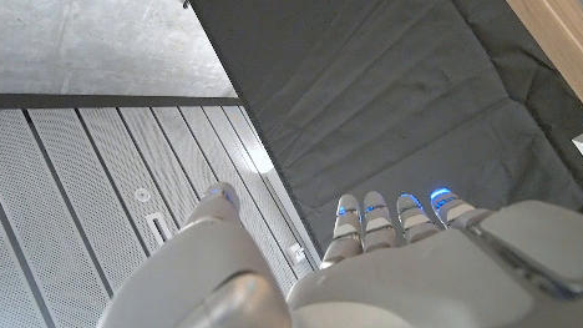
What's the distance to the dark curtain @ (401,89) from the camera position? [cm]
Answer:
82.6 centimeters.
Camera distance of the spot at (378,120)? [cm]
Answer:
89.0 centimeters.
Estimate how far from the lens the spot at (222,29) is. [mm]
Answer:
1284 millimeters.
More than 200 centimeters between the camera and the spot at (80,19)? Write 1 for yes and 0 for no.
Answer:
0
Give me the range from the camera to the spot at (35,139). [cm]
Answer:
130.9 centimeters.
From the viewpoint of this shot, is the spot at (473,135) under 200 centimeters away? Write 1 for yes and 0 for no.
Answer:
1
